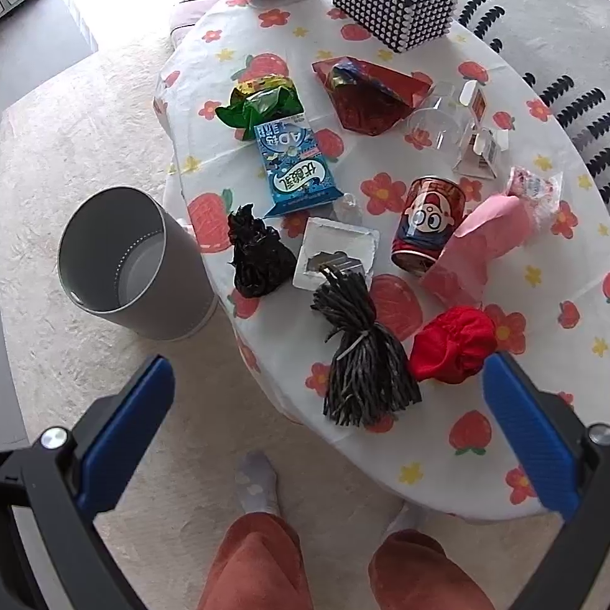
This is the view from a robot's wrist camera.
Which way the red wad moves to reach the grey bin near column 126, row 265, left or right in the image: left.
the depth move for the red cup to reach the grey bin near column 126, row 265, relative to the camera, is farther
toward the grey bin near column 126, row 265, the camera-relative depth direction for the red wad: farther
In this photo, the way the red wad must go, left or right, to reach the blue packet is left.
